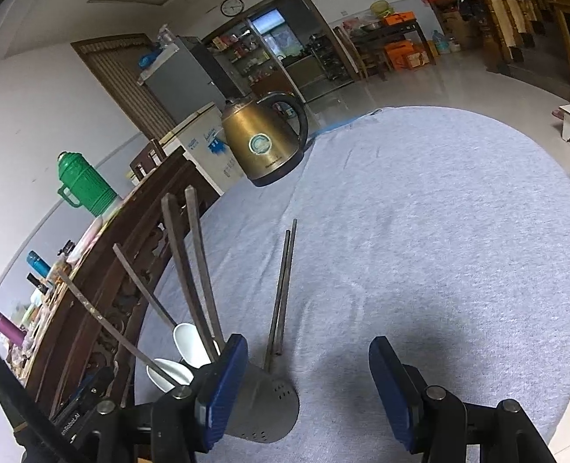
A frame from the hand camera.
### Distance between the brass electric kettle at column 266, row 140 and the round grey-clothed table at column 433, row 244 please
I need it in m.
0.455

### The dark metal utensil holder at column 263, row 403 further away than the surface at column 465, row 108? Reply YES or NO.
NO

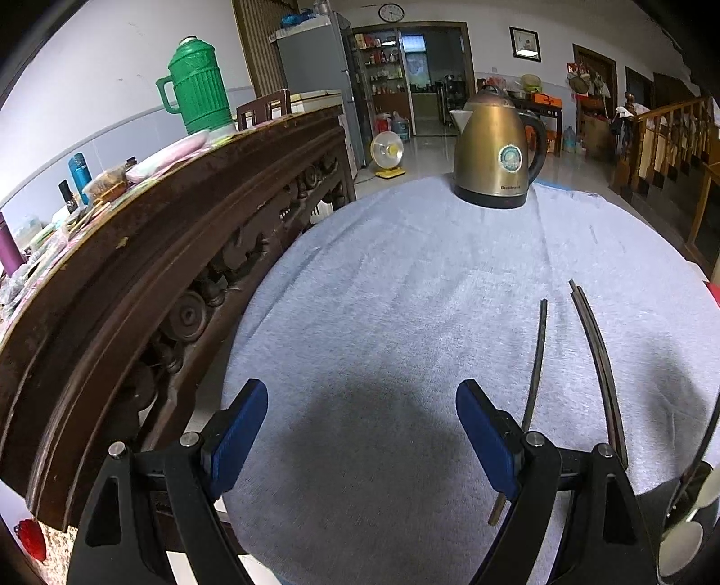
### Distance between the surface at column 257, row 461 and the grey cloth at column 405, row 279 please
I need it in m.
0.261

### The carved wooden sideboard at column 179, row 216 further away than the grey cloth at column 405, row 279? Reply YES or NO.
NO

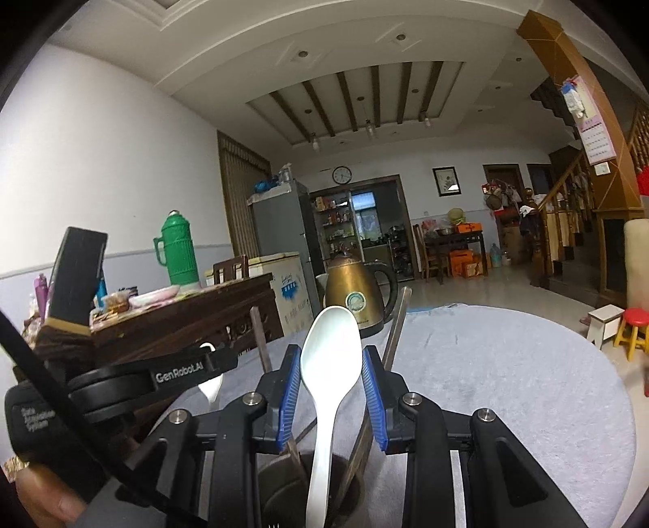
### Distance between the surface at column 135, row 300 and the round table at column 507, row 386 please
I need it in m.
0.922

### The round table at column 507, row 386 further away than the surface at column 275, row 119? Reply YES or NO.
NO

